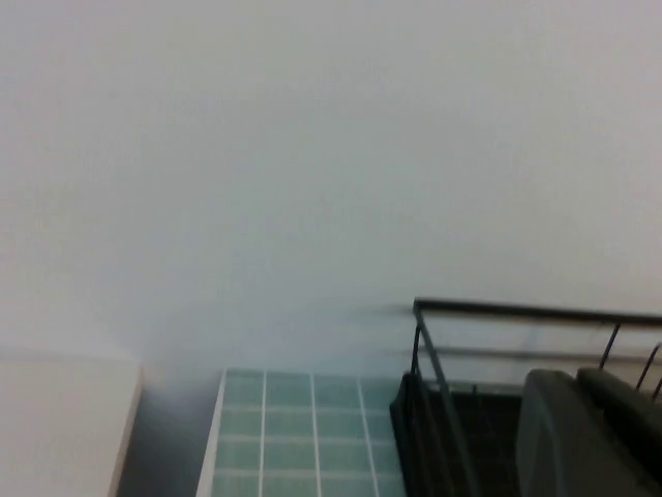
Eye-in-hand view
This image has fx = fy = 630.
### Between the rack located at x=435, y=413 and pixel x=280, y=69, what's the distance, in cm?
35.2

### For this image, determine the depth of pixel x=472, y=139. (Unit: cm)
54.9

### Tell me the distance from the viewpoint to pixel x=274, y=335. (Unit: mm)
645

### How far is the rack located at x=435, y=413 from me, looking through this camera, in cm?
61.5

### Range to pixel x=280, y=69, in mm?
515

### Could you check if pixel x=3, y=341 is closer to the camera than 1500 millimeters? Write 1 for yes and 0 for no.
1

